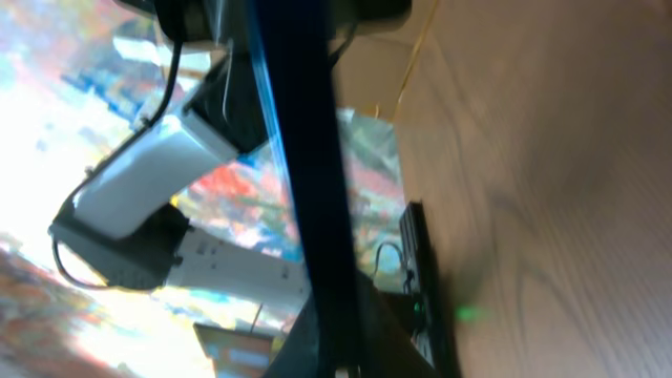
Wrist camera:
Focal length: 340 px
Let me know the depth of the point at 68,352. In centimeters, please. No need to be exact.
241cm or so.
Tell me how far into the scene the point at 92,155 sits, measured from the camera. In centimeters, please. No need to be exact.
Close to 108cm.
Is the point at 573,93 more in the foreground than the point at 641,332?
No
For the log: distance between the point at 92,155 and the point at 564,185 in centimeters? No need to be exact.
approx 125cm
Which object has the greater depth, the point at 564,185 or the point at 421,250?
Probably the point at 421,250.
